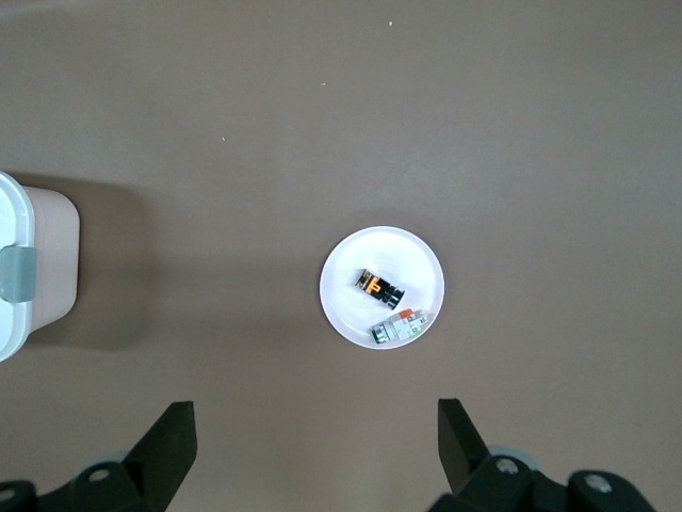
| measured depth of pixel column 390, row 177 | 61 cm |
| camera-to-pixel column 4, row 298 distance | 47 cm |
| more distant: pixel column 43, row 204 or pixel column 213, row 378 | pixel column 213, row 378 |
